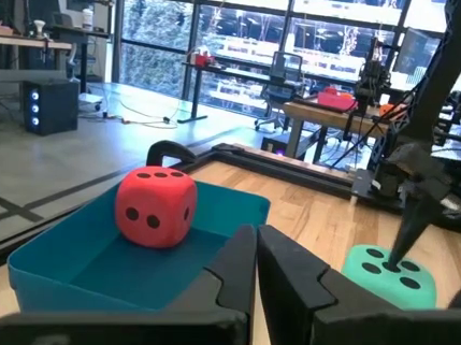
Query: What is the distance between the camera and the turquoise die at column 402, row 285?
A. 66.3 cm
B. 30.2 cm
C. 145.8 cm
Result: B
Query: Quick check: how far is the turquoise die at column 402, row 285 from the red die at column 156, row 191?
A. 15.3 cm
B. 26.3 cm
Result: B
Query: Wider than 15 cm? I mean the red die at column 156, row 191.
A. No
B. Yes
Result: A
